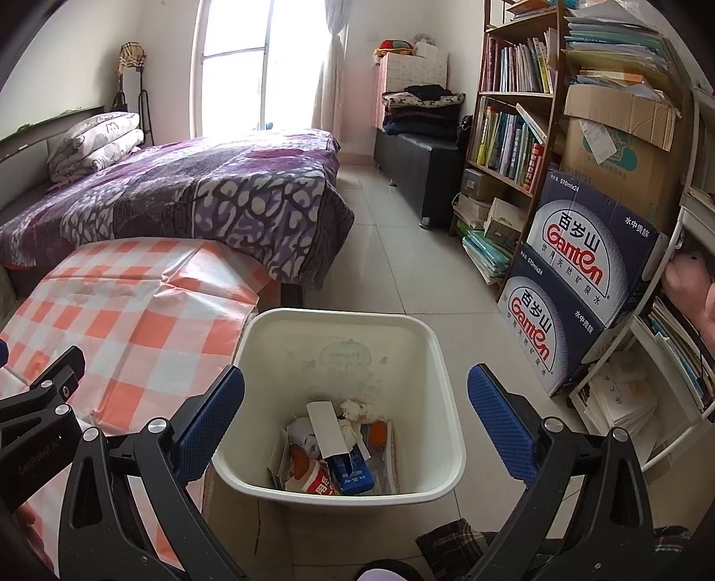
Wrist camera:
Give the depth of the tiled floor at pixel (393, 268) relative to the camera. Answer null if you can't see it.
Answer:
From the viewpoint of this photo, the tiled floor at pixel (393, 268) is 0.928 meters away.
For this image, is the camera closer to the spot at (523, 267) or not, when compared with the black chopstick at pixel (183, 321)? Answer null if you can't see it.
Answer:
null
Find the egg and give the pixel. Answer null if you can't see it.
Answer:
null
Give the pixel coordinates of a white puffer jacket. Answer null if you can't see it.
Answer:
null
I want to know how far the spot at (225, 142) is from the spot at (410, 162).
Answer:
distance from the spot at (225, 142) to the spot at (410, 162) is roughly 0.915 meters
